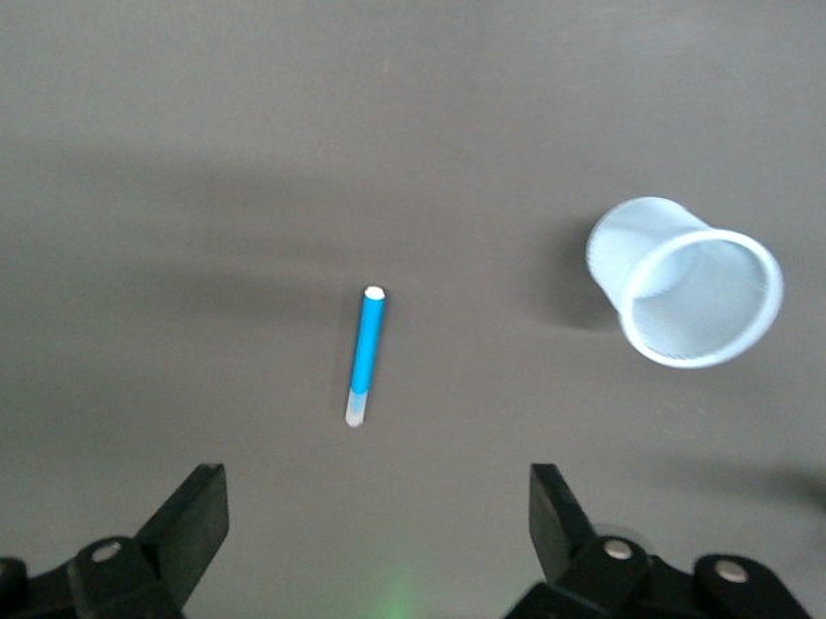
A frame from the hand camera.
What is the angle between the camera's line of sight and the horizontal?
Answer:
65°.
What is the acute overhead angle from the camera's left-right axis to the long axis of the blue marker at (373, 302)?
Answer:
80°.
